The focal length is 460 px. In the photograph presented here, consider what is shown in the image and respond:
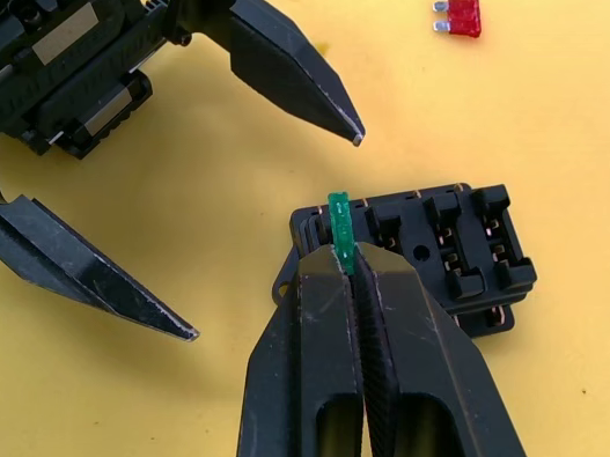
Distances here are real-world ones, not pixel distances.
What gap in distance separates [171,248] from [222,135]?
0.04m

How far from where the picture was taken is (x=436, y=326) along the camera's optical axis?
0.07m

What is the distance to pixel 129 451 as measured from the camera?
13.1cm

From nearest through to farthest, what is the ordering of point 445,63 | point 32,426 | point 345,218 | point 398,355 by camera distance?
point 398,355
point 345,218
point 32,426
point 445,63

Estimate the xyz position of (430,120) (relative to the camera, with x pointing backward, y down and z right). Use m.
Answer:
(-0.175, -0.042, 0.049)

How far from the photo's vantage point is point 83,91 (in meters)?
0.14

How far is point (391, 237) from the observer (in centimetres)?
13.5

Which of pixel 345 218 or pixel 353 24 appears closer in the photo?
pixel 345 218

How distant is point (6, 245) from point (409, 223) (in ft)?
0.34

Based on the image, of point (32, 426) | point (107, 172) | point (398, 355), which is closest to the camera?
point (398, 355)

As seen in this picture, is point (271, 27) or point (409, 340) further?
point (271, 27)

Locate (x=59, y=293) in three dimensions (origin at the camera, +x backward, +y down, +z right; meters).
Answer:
(-0.108, 0.015, -0.058)

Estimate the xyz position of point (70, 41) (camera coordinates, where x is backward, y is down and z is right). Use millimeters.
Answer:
(-121, -51, -64)

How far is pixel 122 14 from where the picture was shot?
131mm

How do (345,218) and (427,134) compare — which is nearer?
(345,218)

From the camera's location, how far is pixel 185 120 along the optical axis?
6.50 inches

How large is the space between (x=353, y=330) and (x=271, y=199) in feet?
0.32

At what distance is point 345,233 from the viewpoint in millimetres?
104

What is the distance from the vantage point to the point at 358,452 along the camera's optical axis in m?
0.06

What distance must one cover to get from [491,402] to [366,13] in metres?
0.17

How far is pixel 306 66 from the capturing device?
5.26 inches

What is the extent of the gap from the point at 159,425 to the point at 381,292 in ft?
0.30
